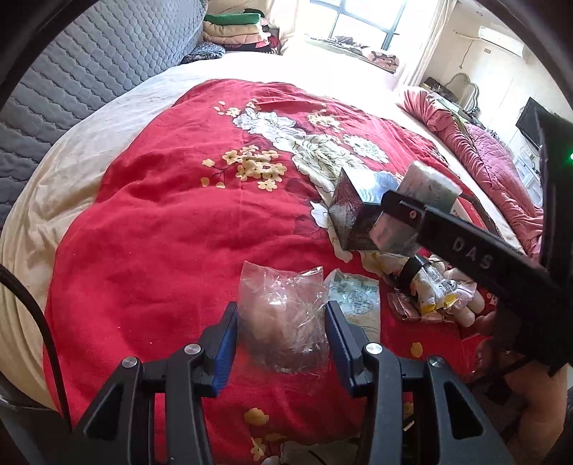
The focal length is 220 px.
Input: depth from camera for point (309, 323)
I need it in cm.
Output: The depth is 9.9 centimetres.
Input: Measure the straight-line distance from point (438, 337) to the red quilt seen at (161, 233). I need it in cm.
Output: I'd say 31.7 centimetres.
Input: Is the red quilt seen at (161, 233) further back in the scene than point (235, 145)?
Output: no
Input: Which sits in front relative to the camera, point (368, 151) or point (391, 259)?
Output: point (391, 259)
